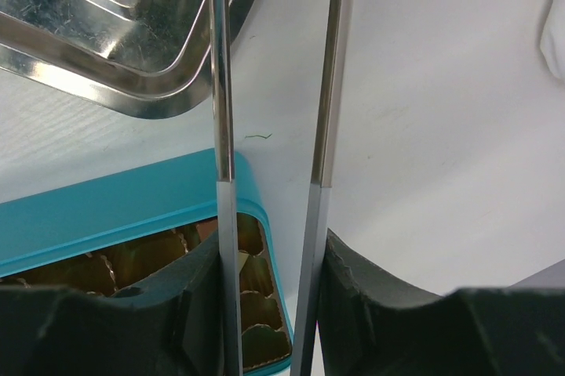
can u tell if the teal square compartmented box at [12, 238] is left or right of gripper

Left, that's it.

